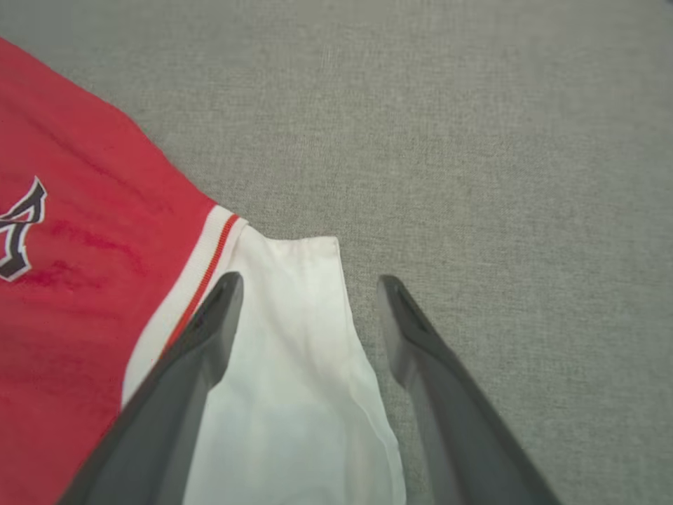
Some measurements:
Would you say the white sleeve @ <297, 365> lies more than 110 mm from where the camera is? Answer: yes
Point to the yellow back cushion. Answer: I don't see the yellow back cushion anywhere in the frame.
